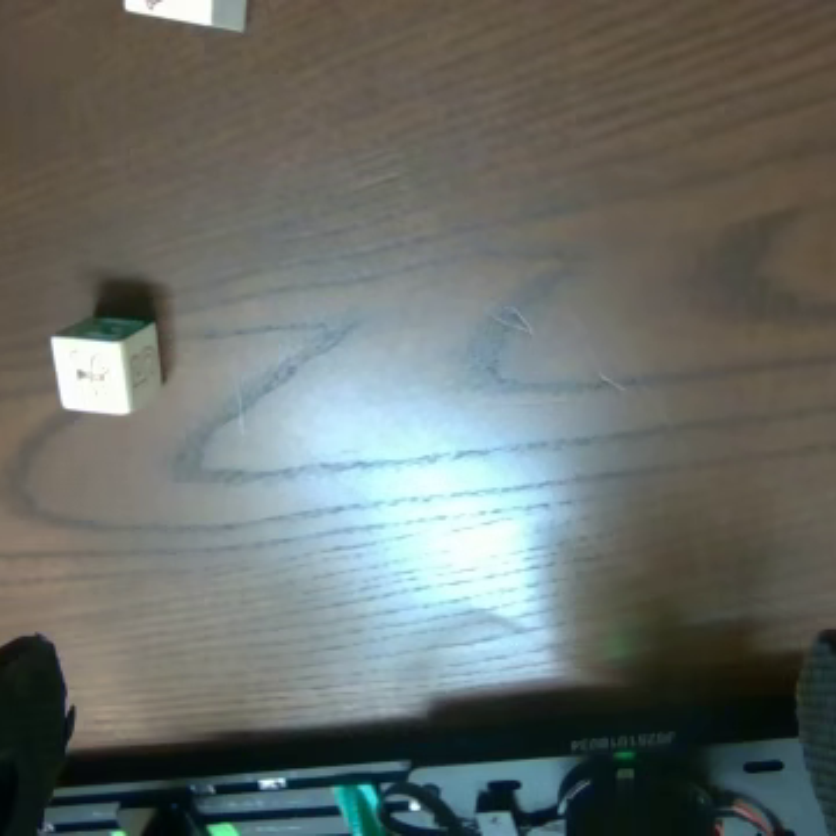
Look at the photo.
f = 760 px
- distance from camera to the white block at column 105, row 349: 29 centimetres
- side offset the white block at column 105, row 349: 12 centimetres to the left
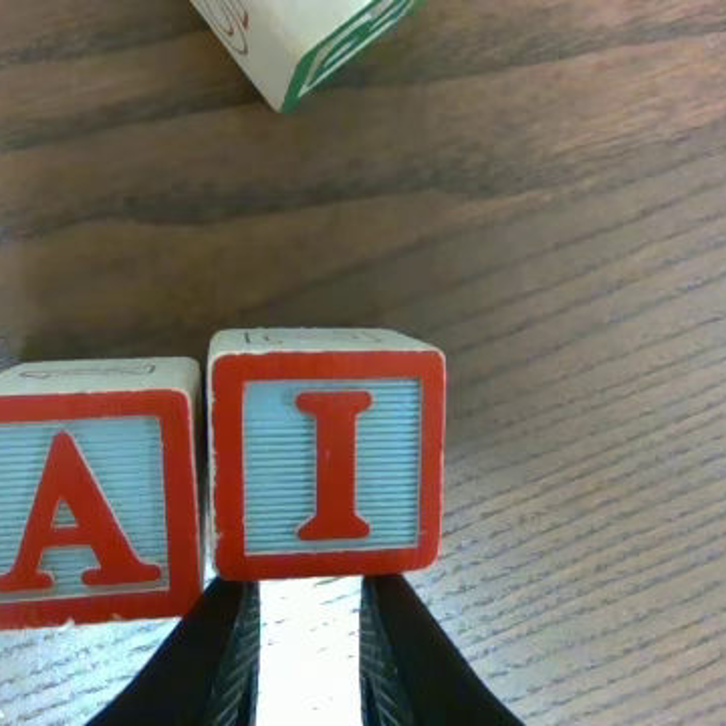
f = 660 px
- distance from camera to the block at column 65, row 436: 8 centimetres
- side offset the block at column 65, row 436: 3 centimetres to the left
